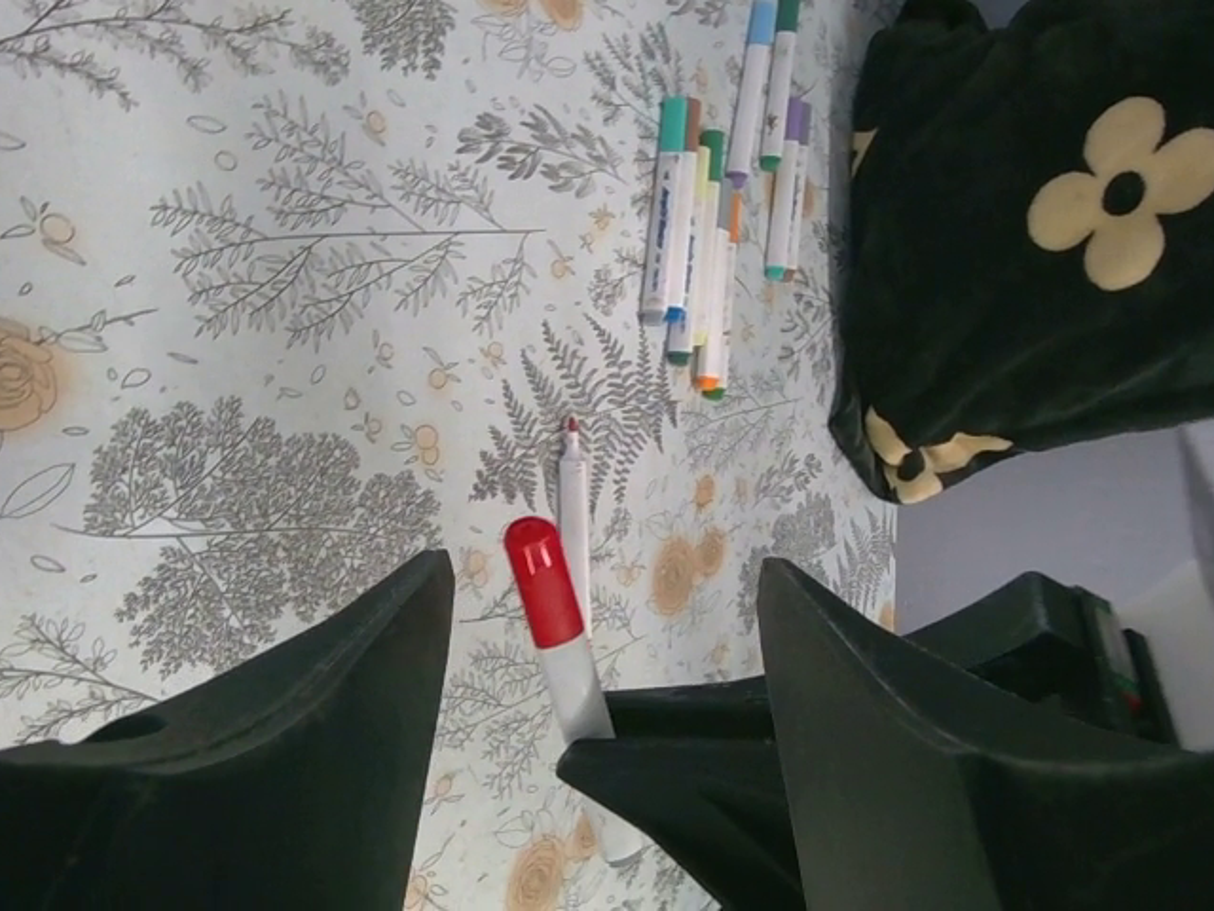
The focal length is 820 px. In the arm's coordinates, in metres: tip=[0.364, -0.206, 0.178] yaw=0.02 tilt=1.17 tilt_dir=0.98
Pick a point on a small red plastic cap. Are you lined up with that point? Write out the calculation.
Small red plastic cap: pixel (535, 551)
Going straight down, the gripper lands at: (175, 516)
Offset right in the image ≈ 0.013 m
Offset up in the image ≈ -0.001 m
Image right, in the arm's axes = (cos(yaw), sin(yaw)) = (cos(0.02), sin(0.02)) = (1.000, 0.020)
Image up, in the arm's axes = (-sin(yaw), cos(yaw)) = (-0.020, 1.000)
Move = offset right × image right + offset up × image up = 0.013 × (1.000, 0.020) + (-0.001) × (-0.020, 1.000) = (0.013, -0.001) m
Target = tip + move = (0.364, -0.206) + (0.013, -0.001) = (0.377, -0.207) m
Distance to move = √(0.013² + (-0.001)²) = 0.013 m
Lined up (within 0.02 m)? 0.013 < 0.02, so yes
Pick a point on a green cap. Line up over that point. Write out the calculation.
Green cap: pixel (714, 141)
Going straight down, the gripper lands at: (175, 516)
Offset right in the image ≈ 0.287 m
Offset up in the image ≈ 0.194 m
Image right, in the arm's axes = (cos(yaw), sin(yaw)) = (cos(0.02), sin(0.02)) = (1.000, 0.020)
Image up, in the arm's axes = (-sin(yaw), cos(yaw)) = (-0.020, 1.000)
Move = offset right × image right + offset up × image up = 0.287 × (1.000, 0.020) + 0.194 × (-0.020, 1.000) = (0.283, 0.200) m
Target = tip + move = (0.364, -0.206) + (0.283, 0.200) = (0.647, -0.006) m
Distance to move = √(0.283² + 0.200²) = 0.347 m
Lined up before the move (within 0.02 m)? 0.347 ≥ 0.02, so no
